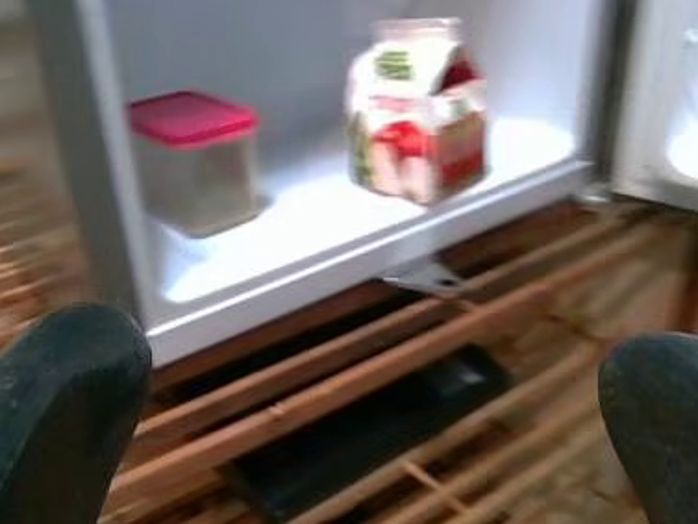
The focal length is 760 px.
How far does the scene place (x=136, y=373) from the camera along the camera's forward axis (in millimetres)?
93

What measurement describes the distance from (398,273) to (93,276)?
19.8 centimetres

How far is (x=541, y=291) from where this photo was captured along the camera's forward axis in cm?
46.9

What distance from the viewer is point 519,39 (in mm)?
567

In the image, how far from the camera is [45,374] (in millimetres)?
72

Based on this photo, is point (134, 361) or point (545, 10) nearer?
point (134, 361)

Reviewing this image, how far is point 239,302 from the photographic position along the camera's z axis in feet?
1.333

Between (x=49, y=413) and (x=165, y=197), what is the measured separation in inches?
15.65

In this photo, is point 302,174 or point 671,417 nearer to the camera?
point 671,417

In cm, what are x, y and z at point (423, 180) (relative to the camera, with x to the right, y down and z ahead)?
(4.6, -5.0, 47.2)

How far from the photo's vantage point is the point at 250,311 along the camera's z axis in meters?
0.414

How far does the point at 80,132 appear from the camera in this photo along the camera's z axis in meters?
0.324

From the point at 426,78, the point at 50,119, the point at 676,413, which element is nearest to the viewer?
the point at 676,413

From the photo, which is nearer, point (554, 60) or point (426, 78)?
point (426, 78)

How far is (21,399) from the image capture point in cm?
6.7

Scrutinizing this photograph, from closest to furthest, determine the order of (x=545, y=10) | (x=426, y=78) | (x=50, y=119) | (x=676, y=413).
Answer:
(x=676, y=413) → (x=50, y=119) → (x=426, y=78) → (x=545, y=10)

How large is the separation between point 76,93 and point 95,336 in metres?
0.260

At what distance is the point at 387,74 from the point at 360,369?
19.0 centimetres

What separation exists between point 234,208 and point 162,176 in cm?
4.7

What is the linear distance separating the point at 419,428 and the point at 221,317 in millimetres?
238

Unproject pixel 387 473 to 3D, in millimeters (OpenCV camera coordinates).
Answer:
(29, 160, 560)

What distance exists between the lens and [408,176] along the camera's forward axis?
478mm

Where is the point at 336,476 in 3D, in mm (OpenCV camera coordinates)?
(-9, 158, 539)
